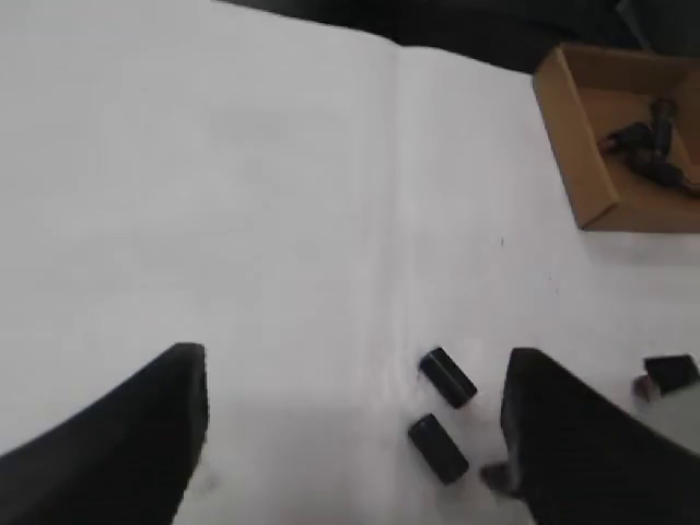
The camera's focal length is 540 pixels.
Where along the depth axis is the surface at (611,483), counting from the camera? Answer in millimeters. Somewhere near 78 mm.
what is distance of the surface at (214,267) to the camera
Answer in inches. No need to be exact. 13 in from the camera.
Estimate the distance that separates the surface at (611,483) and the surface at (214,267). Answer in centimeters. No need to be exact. About 27 cm, straight-line.
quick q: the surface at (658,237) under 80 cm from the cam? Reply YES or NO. YES.
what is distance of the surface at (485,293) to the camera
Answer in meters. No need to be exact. About 0.36 m.
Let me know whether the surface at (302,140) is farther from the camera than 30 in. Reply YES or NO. NO.
